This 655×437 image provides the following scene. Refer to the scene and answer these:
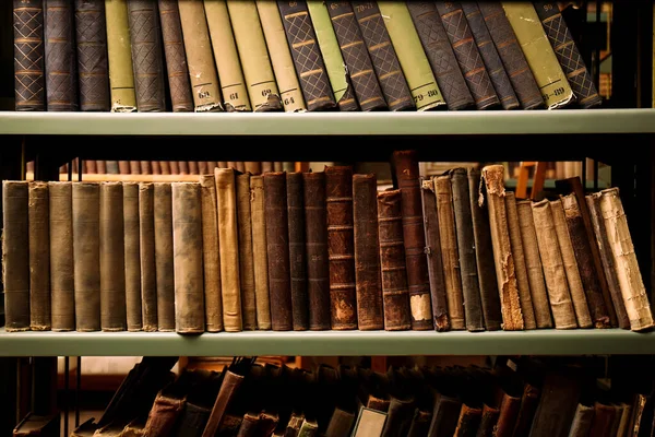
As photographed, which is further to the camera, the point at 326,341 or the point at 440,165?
the point at 440,165

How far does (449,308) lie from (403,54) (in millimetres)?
483

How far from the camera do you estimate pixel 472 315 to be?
0.91 meters

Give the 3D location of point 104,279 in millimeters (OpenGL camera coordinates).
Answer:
(-403, -109, -910)

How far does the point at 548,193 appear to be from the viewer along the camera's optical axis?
3.45 ft

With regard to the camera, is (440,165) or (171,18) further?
(440,165)

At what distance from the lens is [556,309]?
927mm

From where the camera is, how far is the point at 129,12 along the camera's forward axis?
3.07 ft

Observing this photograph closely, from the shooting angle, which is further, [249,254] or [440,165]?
[440,165]

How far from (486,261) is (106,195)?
0.70 meters

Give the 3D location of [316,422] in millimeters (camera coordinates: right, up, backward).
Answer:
(-21, -375, -927)

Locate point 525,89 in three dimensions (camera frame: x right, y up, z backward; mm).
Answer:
(367, 240, -933)

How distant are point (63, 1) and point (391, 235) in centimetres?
73

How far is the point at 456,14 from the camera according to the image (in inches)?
37.5

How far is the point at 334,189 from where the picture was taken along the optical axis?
93cm

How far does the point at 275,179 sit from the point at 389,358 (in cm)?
149

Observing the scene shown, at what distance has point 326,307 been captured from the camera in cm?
93

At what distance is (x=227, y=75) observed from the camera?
0.93 meters

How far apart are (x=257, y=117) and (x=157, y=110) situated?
0.19 m

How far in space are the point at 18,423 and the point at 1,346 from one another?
0.91 feet

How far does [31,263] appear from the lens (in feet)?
2.96
